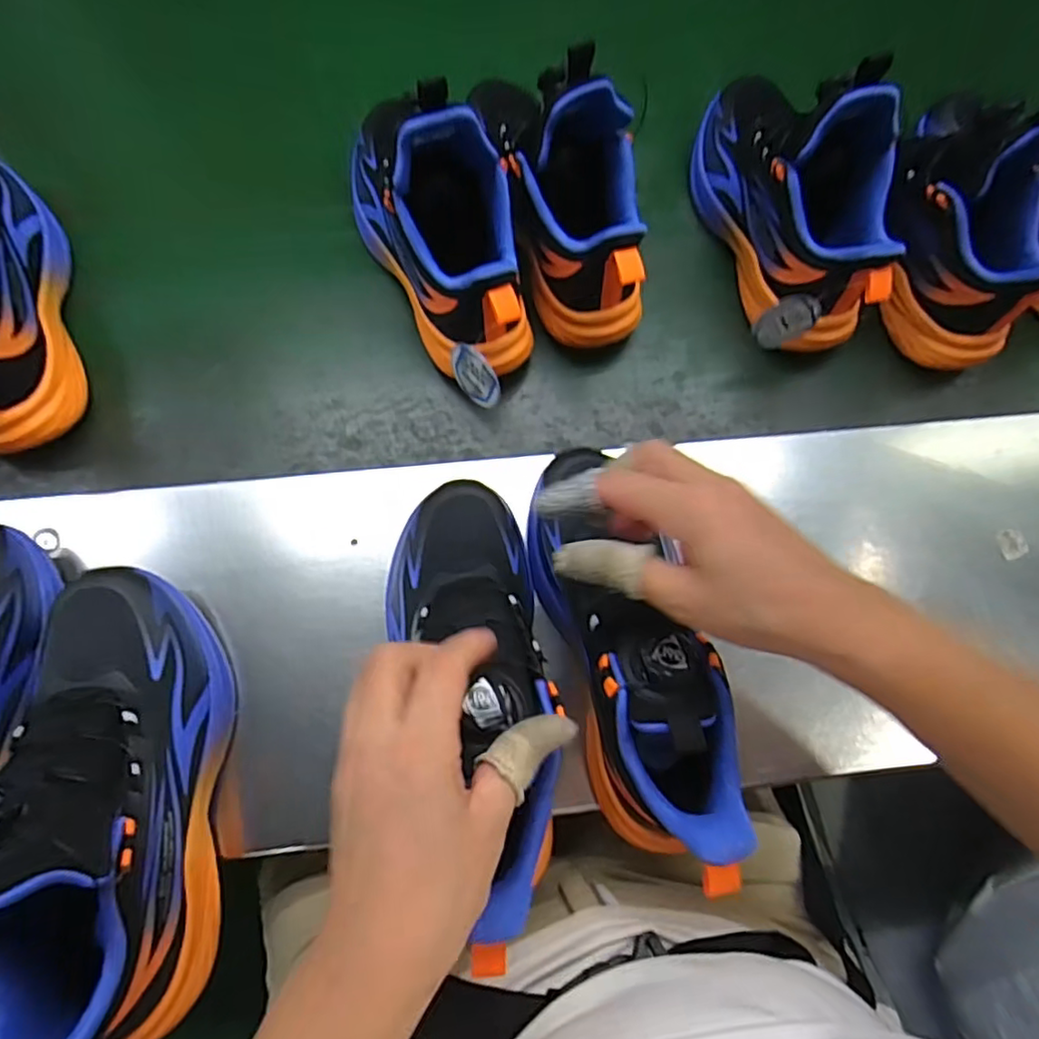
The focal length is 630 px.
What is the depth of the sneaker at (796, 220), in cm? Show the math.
Edges: (767, 79), (767, 351)
Physical span across the line of sight ~ 20.2 cm
Span in pixels = 351 - 79 = 272 px
Depth = focal length * physical span / span in pixels = 630 * 20.2 / 272 = 46.8 cm
